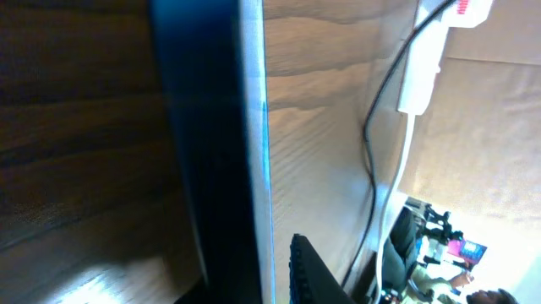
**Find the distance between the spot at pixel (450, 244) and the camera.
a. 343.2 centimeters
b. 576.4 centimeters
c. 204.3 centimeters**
c

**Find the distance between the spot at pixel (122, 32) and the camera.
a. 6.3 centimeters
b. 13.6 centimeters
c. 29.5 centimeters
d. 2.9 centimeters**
a

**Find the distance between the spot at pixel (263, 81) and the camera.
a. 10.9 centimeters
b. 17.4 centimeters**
a

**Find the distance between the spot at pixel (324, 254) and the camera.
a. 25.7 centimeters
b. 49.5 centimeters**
a

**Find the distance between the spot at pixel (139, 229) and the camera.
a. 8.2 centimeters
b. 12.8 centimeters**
a

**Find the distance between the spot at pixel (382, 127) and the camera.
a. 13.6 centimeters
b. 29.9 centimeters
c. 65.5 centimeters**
b

